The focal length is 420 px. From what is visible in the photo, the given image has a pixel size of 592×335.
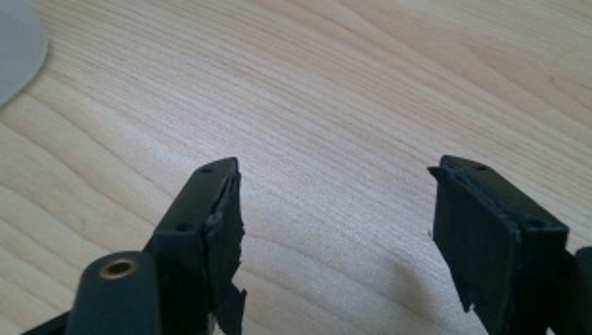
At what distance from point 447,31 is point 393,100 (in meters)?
0.04

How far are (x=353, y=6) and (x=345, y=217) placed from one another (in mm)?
99

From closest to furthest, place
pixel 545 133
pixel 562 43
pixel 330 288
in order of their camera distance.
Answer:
1. pixel 330 288
2. pixel 545 133
3. pixel 562 43

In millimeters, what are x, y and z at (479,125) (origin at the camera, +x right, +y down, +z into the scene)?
(64, -15, 143)

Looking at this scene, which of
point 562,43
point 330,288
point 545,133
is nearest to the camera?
point 330,288

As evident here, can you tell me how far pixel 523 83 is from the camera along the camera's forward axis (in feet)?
0.50

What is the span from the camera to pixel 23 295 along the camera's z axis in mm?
118

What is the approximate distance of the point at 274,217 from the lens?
128 millimetres

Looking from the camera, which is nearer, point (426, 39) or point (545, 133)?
point (545, 133)

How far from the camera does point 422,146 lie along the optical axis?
139mm

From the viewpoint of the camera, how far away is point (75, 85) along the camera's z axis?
0.16 m

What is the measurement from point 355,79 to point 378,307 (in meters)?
0.08

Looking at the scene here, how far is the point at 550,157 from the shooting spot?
0.14m

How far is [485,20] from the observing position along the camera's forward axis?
170 millimetres

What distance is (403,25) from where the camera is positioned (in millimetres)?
170

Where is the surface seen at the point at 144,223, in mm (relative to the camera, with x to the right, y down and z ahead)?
(-46, 17, 128)

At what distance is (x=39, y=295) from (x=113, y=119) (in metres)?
0.06

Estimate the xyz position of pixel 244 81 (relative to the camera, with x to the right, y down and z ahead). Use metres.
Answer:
(-0.020, -0.033, 0.157)

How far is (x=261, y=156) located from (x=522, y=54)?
0.359ft

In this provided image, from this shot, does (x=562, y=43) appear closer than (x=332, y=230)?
No

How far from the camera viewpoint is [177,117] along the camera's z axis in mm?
149

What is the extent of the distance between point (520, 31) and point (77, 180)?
17.6cm

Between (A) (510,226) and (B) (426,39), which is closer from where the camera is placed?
(A) (510,226)
